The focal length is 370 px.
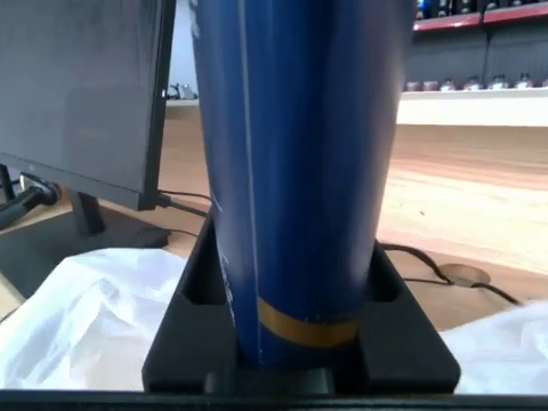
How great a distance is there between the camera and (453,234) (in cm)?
40.9

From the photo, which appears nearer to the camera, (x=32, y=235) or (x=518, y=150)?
(x=518, y=150)

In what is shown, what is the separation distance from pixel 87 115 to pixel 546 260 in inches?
18.48

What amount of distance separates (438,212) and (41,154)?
0.462 meters

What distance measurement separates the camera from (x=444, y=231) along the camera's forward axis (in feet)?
1.353

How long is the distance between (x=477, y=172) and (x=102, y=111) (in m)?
0.367

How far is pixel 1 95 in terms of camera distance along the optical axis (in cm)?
52.7

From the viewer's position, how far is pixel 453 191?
39.4 cm

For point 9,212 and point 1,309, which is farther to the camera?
point 9,212

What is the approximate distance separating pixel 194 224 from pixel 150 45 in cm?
29.3

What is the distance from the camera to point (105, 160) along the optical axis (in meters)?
0.337

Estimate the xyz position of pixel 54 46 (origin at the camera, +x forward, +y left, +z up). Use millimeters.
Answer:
(411, 251, 182)

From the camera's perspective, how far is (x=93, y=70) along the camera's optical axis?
354 millimetres

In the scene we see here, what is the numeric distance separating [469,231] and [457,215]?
21 mm

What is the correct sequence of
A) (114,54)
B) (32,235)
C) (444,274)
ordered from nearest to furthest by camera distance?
1. (114,54)
2. (444,274)
3. (32,235)

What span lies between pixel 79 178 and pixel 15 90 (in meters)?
0.234

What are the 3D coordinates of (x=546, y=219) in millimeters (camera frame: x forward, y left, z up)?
(360, -254, -13)

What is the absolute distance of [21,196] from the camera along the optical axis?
617 millimetres

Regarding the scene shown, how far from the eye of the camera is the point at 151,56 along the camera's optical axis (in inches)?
11.60

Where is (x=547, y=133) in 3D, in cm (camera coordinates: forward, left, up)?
(34.0, -24.0, 6.4)

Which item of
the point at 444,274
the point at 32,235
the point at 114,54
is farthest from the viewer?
the point at 32,235

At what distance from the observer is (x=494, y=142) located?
0.361m

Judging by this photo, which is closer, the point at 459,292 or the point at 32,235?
the point at 459,292
